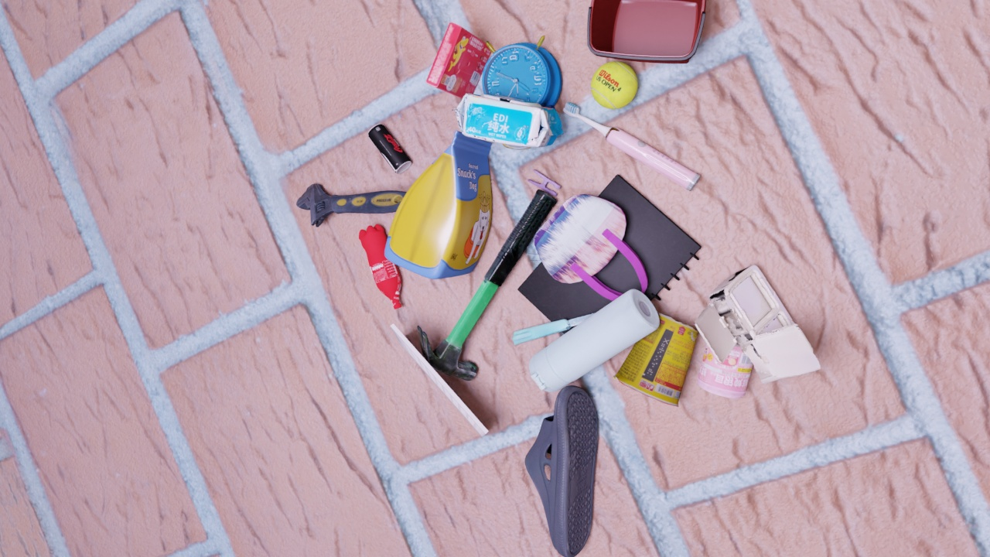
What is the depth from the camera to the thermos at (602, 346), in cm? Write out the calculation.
Edge pixels: (533, 382), (653, 304)
Physical size parallel to the image plane ≈ 20.4 cm
Size in the image = √((653 - 533)² + (382 - 304)²) = 143 px
Focal length ≈ 710 px
Depth = focal length · physical size / size in the image = 710 · 20.4 / 143 = 101.3 cm
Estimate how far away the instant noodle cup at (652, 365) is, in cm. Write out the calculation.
Edge pixels: (677, 321), (644, 394)
Physical size parallel to the image plane ≈ 11.4 cm
Size in the image = √((677 - 644)² + (394 - 321)²) = 80 px
Depth = focal length · physical size / size in the image = 710 · 11.4 / 80 = 101.2 cm
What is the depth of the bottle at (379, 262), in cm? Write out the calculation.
Edge pixels: (369, 225), (399, 308)
Physical size parallel to the image plane ≈ 14.3 cm
Size in the image = √((399 - 369)² + (308 - 225)²) = 88 px
Depth = focal length · physical size / size in the image = 710 · 14.3 / 88 = 115.4 cm
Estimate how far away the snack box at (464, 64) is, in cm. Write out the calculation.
Edge pixels: (470, 32), (442, 90)
Physical size parallel to the image plane ≈ 9.4 cm
Size in the image = √((470 - 442)² + (90 - 32)²) = 64 px
Depth = focal length · physical size / size in the image = 710 · 9.4 / 64 = 104.3 cm
